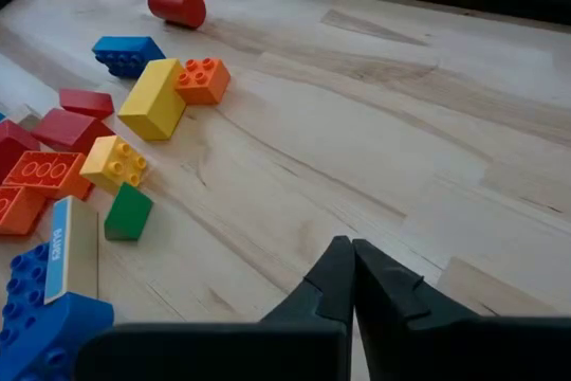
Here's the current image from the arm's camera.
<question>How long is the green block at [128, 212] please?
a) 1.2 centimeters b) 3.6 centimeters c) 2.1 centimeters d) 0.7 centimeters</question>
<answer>b</answer>
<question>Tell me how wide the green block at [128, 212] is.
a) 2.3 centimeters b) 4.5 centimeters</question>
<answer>a</answer>
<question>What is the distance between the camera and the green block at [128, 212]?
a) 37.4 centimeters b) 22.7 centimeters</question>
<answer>b</answer>
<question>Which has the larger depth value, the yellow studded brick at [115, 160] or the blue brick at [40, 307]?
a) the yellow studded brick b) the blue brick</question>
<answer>a</answer>
